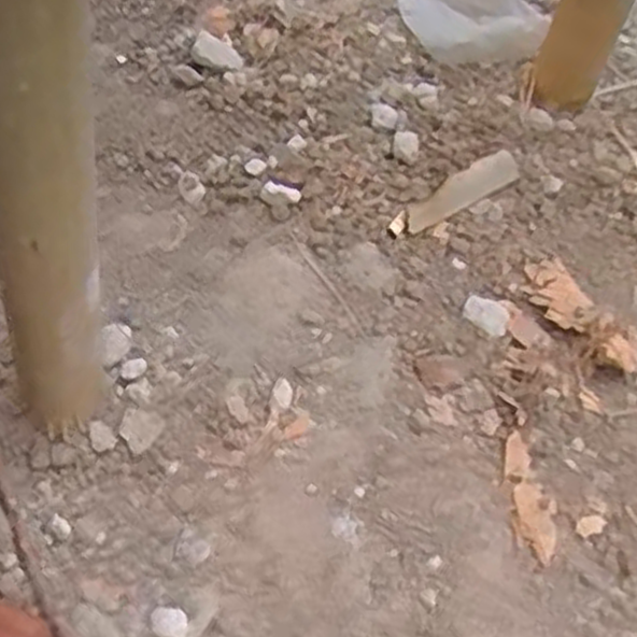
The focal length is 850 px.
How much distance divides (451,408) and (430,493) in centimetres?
6.6

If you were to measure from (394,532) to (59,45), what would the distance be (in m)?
0.376

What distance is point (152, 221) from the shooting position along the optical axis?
0.661 metres

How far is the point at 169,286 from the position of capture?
0.638 metres

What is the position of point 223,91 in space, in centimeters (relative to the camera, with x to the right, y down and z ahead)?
(-8.4, -20.0, 72.7)

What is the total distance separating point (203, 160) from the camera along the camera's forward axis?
2.279ft

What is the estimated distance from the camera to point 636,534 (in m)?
0.609

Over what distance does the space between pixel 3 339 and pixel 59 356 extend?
0.376ft

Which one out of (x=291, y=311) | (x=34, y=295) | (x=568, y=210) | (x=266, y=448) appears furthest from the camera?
(x=568, y=210)

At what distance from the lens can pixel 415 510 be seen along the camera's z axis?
584mm

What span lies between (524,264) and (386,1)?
33.1 centimetres

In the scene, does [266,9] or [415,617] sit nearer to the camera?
[415,617]

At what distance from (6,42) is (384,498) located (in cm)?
38.3

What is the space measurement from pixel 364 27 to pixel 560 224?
0.277 meters

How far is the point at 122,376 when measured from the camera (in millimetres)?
591

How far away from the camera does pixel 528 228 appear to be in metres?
0.727

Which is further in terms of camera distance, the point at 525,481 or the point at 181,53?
the point at 181,53

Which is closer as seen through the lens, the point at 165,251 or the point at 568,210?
the point at 165,251

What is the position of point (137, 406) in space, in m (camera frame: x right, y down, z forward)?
(-0.124, 0.058, 0.582)

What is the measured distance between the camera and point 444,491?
59.5cm

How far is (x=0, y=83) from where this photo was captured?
1.121ft

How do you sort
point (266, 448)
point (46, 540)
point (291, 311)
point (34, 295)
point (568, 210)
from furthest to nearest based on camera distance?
point (568, 210)
point (291, 311)
point (266, 448)
point (46, 540)
point (34, 295)

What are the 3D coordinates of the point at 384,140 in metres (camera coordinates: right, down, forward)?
(0.057, -0.158, 0.747)
